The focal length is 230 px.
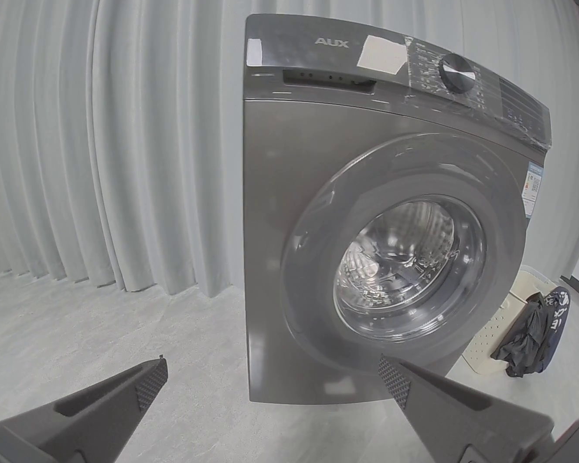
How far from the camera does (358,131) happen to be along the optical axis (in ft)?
0.939

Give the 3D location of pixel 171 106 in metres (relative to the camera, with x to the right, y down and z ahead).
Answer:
(-0.422, -0.473, 0.716)

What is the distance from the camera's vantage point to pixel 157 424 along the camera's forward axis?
41.9cm

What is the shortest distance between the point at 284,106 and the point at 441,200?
0.878 feet

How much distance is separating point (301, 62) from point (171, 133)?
0.701 m

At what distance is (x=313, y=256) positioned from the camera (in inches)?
12.83

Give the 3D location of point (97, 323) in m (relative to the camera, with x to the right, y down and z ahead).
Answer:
(-0.792, 0.373, 0.696)

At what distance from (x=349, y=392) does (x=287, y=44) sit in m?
0.735

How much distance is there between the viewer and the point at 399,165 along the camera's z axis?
0.924 feet

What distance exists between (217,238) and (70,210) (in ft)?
2.398

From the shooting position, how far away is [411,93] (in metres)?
0.263

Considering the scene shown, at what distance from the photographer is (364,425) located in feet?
1.605

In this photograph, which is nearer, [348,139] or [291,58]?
[291,58]

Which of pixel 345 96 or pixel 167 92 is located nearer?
pixel 345 96

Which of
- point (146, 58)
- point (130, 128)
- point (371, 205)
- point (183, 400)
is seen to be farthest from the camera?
point (130, 128)

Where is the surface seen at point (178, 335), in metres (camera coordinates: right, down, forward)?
(-0.412, 0.386, 0.734)

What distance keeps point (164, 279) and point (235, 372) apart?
539 millimetres

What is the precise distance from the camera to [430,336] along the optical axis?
409 mm

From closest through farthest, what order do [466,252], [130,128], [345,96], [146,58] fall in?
[345,96] < [466,252] < [146,58] < [130,128]

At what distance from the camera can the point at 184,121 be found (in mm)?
717

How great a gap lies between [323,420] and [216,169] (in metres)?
0.899

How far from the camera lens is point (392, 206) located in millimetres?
319

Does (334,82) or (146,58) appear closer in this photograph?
(334,82)
